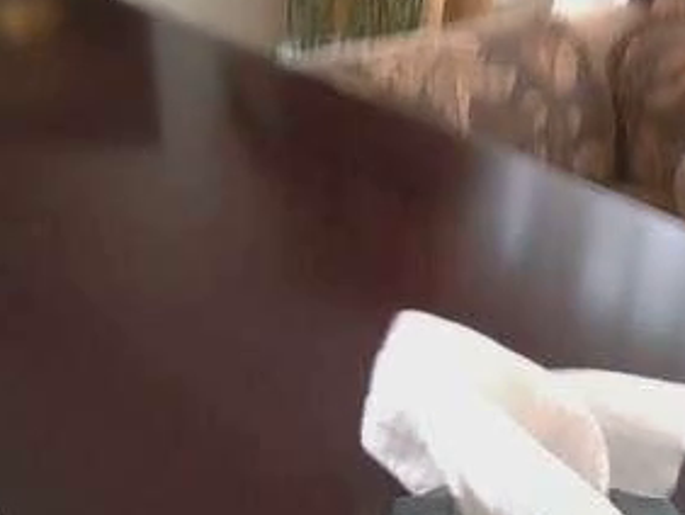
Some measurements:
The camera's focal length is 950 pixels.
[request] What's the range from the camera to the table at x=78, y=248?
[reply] about 36.6 cm
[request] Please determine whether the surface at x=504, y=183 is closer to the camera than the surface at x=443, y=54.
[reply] yes
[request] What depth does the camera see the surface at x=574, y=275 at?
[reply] about 35.6 cm
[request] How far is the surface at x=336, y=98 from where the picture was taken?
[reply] about 51.3 cm
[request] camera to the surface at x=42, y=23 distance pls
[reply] about 60.6 cm
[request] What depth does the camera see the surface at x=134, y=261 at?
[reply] about 35.8 cm
